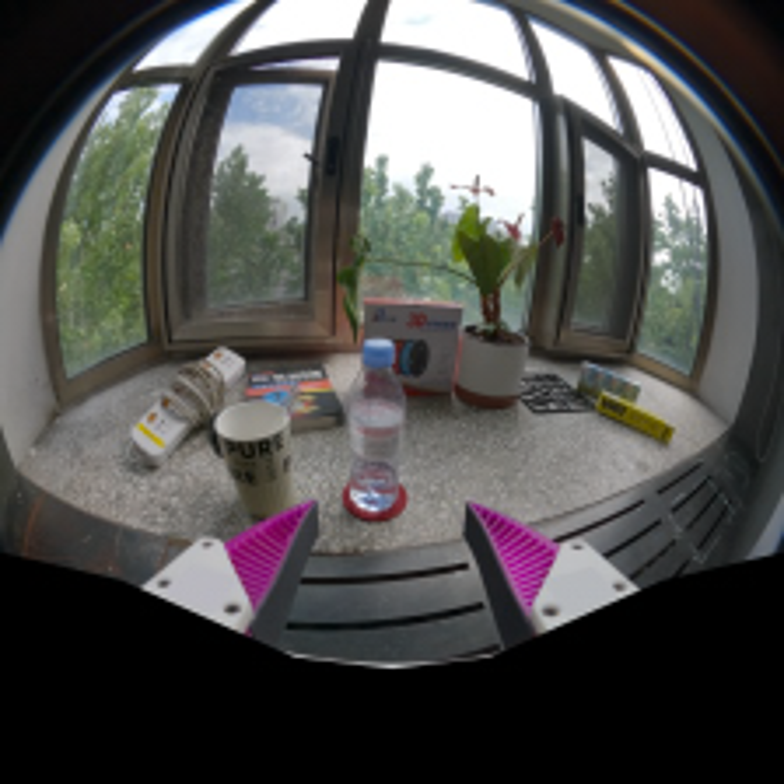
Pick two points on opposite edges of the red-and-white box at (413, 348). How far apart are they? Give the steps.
Actual size ≈ 19.5 cm
Endpoints: (413, 302), (413, 390)
Size in the image = 390 - 302 = 88 px
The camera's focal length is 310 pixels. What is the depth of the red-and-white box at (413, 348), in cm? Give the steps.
Distance from the camera = focal length × actual size / size in the image = 310 × 19.5 / 88 = 68.7 cm
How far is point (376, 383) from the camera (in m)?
0.31
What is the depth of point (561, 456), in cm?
50.4
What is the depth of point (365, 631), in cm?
22.5
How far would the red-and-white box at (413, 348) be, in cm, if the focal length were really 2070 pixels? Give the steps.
Distance from the camera = focal length × actual size / size in the image = 2070 × 19.5 / 88 = 458.7 cm
